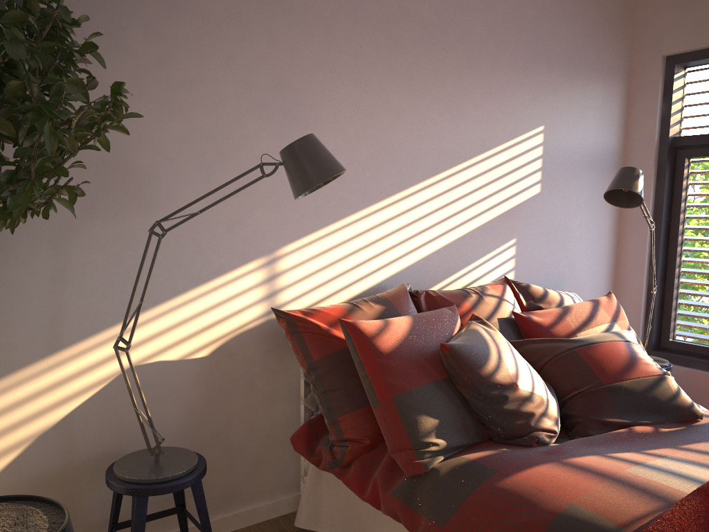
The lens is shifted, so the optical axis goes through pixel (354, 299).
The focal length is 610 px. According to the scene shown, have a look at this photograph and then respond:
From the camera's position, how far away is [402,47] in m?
2.87

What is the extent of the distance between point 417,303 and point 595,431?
93 cm

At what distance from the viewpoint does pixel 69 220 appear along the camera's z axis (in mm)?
2117

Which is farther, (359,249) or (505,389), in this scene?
(359,249)

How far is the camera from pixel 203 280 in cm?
243

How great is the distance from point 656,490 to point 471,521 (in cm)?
55

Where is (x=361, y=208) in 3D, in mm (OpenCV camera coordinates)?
(34, -424, 2841)

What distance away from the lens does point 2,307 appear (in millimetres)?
2029

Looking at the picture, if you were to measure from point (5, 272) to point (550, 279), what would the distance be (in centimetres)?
291

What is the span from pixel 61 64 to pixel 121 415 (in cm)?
126

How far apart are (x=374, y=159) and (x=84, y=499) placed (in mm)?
1858

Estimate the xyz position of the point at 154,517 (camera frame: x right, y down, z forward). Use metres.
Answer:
(-0.75, 0.81, 2.28)

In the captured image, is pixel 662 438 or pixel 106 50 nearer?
pixel 106 50

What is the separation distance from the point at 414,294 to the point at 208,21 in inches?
55.7

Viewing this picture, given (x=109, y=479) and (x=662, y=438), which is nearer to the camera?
(x=109, y=479)

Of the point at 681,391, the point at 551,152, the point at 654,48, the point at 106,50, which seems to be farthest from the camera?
the point at 654,48

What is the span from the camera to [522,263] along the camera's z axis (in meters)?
3.57

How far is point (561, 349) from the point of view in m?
2.68

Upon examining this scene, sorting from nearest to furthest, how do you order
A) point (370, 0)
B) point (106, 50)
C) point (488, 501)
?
point (488, 501) → point (106, 50) → point (370, 0)

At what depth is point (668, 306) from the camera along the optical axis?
4036mm

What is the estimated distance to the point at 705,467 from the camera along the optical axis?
2.01m

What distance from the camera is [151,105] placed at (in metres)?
2.23

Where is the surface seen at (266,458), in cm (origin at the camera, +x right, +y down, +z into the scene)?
(-39, 70, 270)
